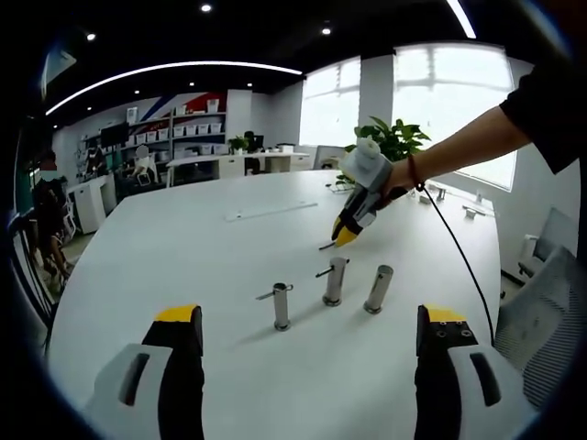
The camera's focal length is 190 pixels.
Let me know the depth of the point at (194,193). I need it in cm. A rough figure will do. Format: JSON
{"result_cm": 71}

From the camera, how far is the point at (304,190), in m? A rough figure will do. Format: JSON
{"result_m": 0.80}

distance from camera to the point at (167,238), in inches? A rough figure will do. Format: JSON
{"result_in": 14}

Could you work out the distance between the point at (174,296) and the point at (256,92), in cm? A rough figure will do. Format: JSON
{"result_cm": 635}

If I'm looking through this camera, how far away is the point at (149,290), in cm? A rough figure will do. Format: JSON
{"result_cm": 21}

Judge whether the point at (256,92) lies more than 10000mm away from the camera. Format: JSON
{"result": false}

